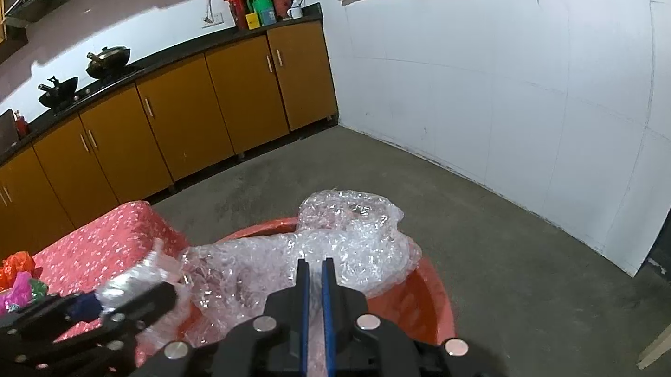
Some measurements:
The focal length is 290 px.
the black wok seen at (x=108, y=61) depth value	47.5 inches.
